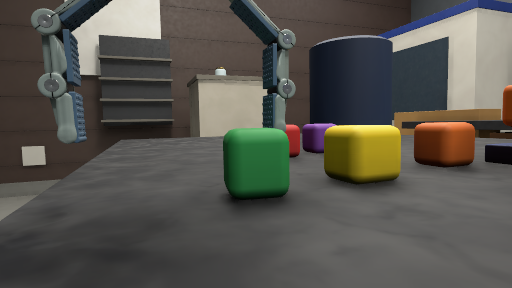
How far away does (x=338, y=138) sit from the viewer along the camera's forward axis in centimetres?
26.2

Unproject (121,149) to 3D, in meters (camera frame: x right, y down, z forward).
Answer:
(-0.303, 0.012, 0.684)

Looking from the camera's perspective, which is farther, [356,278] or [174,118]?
[174,118]

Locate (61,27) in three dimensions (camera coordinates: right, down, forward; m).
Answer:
(-0.127, -0.076, 0.198)

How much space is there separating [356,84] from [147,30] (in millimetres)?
4211

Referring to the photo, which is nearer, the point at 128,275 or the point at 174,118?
the point at 128,275

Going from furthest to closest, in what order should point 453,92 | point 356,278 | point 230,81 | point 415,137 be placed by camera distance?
point 230,81 → point 453,92 → point 415,137 → point 356,278

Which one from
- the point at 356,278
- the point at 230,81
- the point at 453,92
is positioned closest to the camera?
the point at 356,278

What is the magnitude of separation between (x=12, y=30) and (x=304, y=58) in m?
4.226

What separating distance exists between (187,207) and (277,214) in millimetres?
61

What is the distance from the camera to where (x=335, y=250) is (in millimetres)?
128

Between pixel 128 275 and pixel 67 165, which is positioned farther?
pixel 67 165

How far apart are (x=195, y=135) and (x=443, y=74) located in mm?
2706

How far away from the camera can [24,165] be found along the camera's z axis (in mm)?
3981

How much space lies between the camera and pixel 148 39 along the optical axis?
13.806 feet

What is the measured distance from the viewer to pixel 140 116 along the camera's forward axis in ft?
13.882

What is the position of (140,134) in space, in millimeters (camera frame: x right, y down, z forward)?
(-1705, -140, 4479)

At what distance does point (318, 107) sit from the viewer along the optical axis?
37.28 inches

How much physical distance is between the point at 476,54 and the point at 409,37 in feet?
2.480

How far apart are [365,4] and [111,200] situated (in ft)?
21.266

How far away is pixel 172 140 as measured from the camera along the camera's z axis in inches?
40.10

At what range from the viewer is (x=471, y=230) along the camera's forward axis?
147mm

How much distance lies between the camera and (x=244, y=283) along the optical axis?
0.103m
